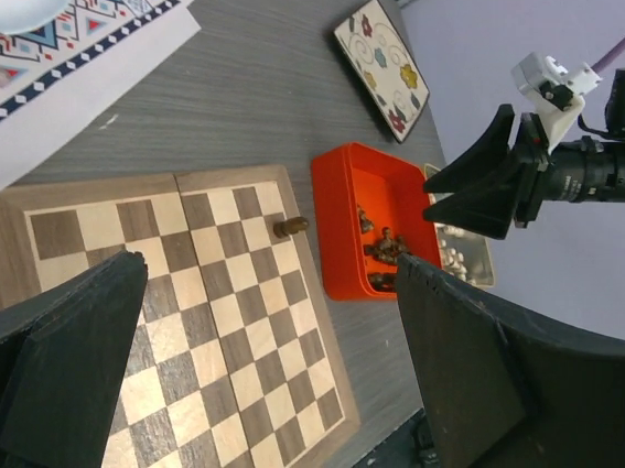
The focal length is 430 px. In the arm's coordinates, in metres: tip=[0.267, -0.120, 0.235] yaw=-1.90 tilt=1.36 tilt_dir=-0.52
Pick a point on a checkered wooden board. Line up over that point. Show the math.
Checkered wooden board: at (235, 382)
Going straight down, the gripper lands at: (63, 327)
Offset right in the picture ≈ 0.135 m
Offset up in the picture ≈ -0.034 m
Picture right, in the arm's axes = (cos(yaw), sin(yaw)) = (cos(-1.90), sin(-1.90)) = (-0.323, -0.946)
Picture up, in the arm's axes = (-sin(yaw), cos(yaw)) = (0.946, -0.323)
Move = offset right * picture right + offset up * picture up = 0.135 * (-0.323, -0.946) + (-0.034) * (0.946, -0.323) = (-0.076, -0.117) m
New position = tip + move = (0.267, -0.120) + (-0.076, -0.117) = (0.191, -0.237) m
Length of the move = sqrt((-0.076)^2 + (-0.117)^2) = 0.140 m
Lined up already (within 0.02 m)? 0.140 >= 0.02, so no
